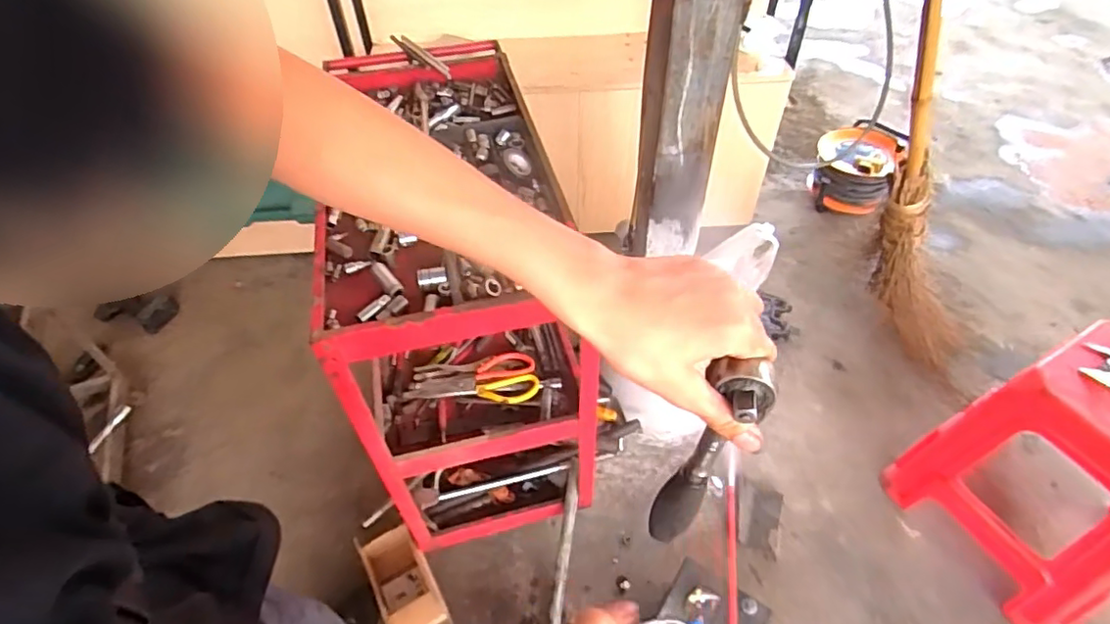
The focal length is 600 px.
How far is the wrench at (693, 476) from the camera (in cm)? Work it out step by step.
Opposite edges: (744, 359), (669, 542)
Real size parallel to the image plane ≈ 13.8 cm
Size in pixels = √((744 − 669)² + (542 − 359)²) = 198 px
Distance from the camera = focal length × real size ÷ size in pixels = 600 × 13.8 ÷ 198 = 41.8 cm
